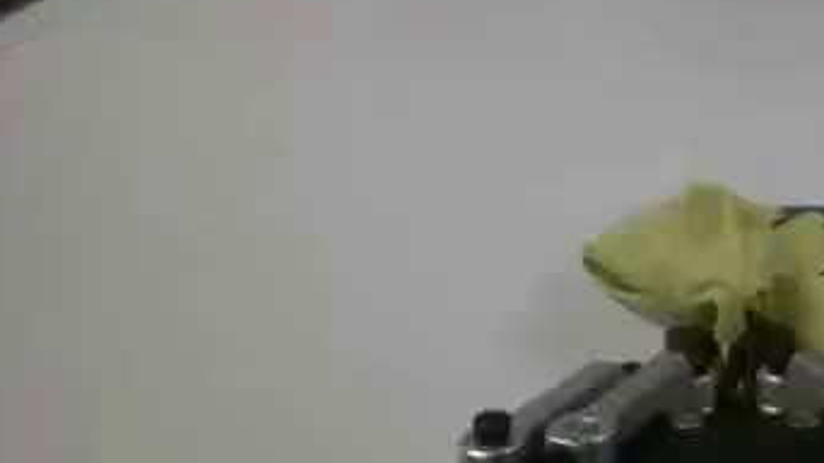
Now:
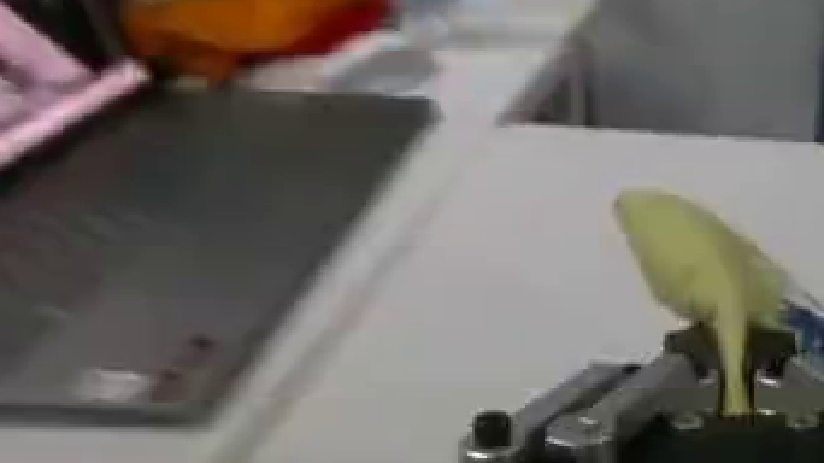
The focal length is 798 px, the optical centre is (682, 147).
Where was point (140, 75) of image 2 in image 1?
out of view
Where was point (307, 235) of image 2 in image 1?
out of view
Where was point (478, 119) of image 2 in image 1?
out of view
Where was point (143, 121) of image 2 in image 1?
out of view
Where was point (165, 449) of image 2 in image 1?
out of view
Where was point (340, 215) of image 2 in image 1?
out of view
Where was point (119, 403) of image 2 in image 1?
out of view
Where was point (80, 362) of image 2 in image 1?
out of view
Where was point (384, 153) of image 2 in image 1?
out of view
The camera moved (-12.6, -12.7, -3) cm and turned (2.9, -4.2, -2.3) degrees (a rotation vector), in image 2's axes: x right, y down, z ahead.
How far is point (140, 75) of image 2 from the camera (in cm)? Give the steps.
In image 1: out of view, so can't triangulate
Estimated depth ≈ 66.7 cm
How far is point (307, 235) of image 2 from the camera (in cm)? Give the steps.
In image 1: out of view, so can't triangulate
Estimated depth ≈ 49.9 cm
